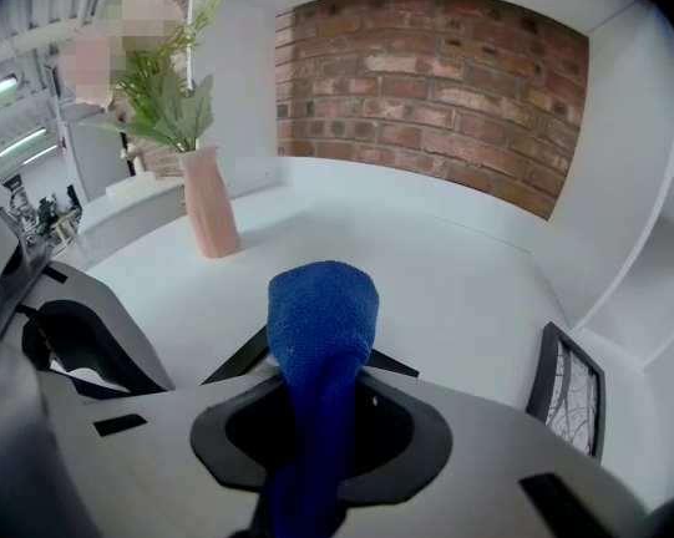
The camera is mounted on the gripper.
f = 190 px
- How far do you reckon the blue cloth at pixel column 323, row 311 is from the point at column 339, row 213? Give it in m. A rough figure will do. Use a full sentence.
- The real-world distance between the blue cloth at pixel column 323, row 311 and the point at column 339, row 213 is approximately 0.28 metres.
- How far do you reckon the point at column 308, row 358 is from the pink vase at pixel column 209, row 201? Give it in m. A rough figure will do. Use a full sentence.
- The real-world distance between the point at column 308, row 358 and the pink vase at pixel column 209, row 201 is approximately 0.20 metres.
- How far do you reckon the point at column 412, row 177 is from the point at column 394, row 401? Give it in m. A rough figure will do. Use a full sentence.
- The real-world distance between the point at column 412, row 177 and the point at column 394, row 401 is approximately 0.42 metres.
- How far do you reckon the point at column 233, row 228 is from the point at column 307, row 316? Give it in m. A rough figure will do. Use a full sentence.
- The real-world distance between the point at column 233, row 228 and the point at column 307, row 316 is approximately 0.19 metres.
